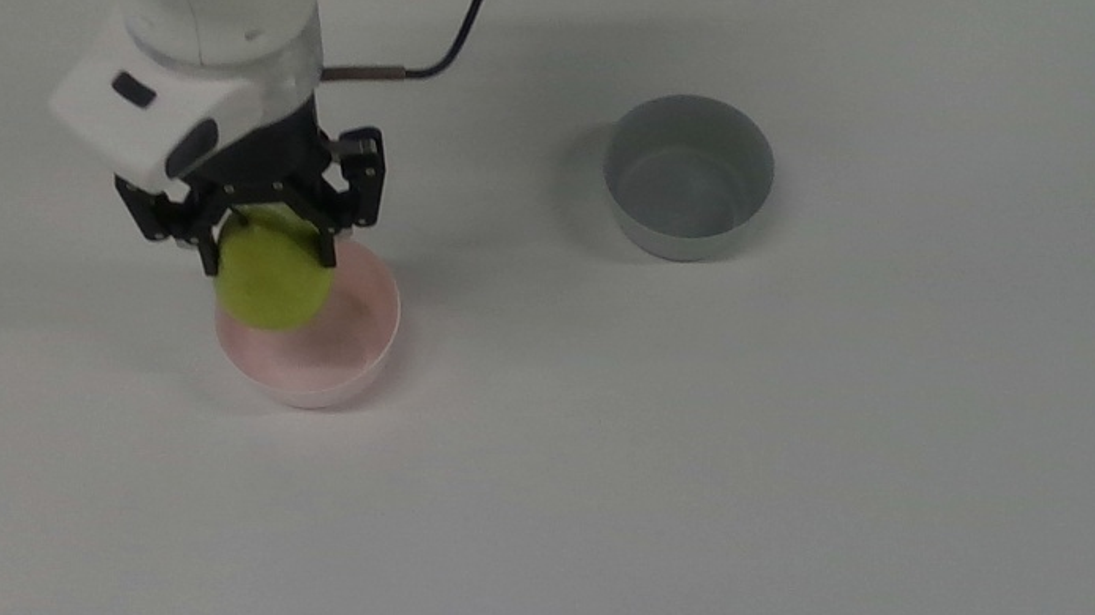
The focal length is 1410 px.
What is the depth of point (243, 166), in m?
0.70
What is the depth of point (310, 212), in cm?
77.5
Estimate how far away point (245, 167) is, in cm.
70.0
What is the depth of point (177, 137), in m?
0.62
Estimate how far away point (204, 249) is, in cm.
80.4
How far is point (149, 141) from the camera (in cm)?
62.4
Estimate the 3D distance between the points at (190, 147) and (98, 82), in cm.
4.9
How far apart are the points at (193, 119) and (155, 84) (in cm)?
2.4
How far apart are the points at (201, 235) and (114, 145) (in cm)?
16.6
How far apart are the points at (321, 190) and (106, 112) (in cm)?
17.4
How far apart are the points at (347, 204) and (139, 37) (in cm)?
19.4
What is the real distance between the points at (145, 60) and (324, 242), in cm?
19.9
